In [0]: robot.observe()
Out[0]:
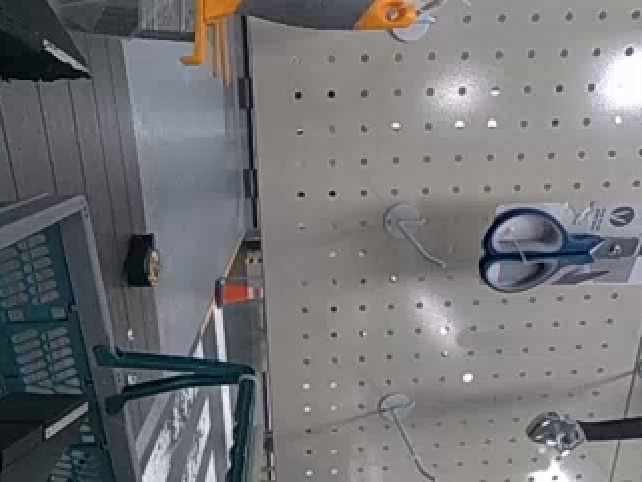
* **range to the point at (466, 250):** 43.0 cm
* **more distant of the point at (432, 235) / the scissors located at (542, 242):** The point at (432, 235)
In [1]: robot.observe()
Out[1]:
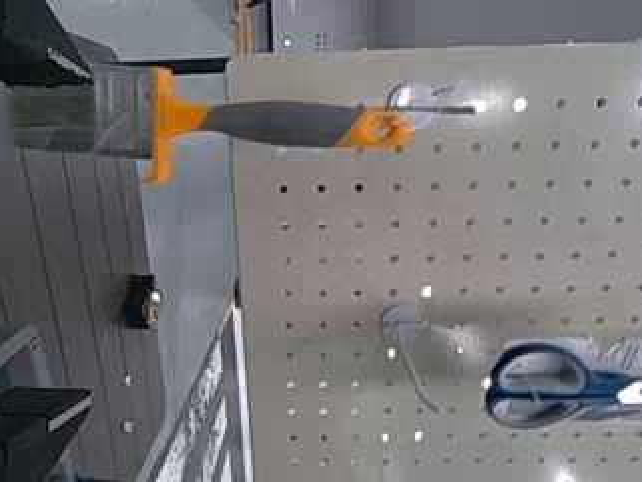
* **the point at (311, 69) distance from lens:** 31.1 cm
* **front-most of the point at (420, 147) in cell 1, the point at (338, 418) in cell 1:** The point at (420, 147) in cell 1
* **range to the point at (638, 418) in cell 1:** 31.0 cm
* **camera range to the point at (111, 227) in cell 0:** 70.7 cm
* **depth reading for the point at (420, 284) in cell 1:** 36.0 cm
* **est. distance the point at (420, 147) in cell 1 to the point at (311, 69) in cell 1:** 9.8 cm
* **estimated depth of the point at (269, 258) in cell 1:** 35.0 cm
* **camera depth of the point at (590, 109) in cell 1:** 32.4 cm
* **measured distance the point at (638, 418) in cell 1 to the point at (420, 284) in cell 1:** 17.2 cm
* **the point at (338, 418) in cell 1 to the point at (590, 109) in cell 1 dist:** 32.2 cm
